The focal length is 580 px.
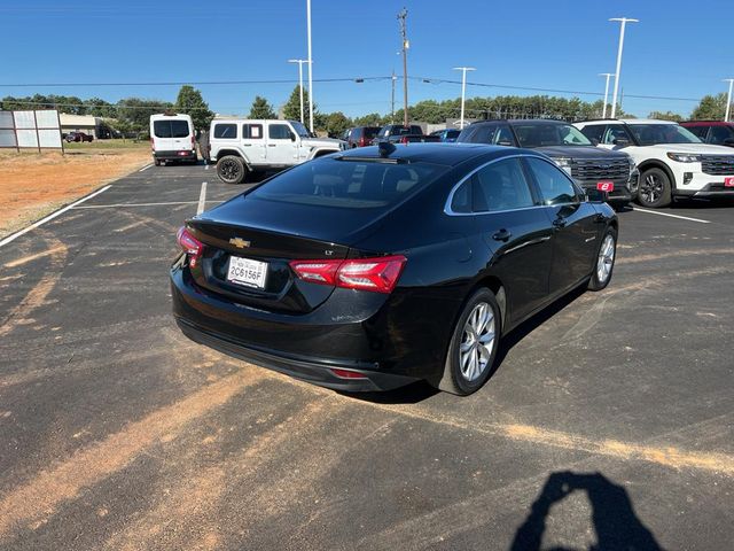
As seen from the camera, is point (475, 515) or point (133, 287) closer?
point (475, 515)

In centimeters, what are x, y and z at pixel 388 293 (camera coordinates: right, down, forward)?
(11, 9, 306)

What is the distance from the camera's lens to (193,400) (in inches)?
148

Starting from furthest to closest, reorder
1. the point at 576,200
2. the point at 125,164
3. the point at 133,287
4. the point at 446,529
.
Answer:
the point at 125,164 > the point at 133,287 > the point at 576,200 > the point at 446,529

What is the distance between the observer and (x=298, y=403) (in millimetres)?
3715

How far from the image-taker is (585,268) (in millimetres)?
5586

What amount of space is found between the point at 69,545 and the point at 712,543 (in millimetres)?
2751

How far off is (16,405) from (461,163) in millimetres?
3300

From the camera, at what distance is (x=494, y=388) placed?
3934 millimetres

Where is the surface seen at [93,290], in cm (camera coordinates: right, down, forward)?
(-291, 16, 617)

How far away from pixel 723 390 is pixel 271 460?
303 cm

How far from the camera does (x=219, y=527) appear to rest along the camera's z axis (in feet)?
8.50

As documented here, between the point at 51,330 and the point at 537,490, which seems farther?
the point at 51,330

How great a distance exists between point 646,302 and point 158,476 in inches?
192

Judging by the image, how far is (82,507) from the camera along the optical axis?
272 cm

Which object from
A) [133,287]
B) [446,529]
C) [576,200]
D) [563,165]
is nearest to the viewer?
[446,529]

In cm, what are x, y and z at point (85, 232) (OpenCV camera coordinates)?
(-472, -72, 972)

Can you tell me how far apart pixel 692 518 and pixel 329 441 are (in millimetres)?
1814

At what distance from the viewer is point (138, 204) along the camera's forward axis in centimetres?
1337

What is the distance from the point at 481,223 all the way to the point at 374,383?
1.34 meters

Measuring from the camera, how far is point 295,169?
4.65 meters

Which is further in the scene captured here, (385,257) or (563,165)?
(563,165)

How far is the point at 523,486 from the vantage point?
113 inches
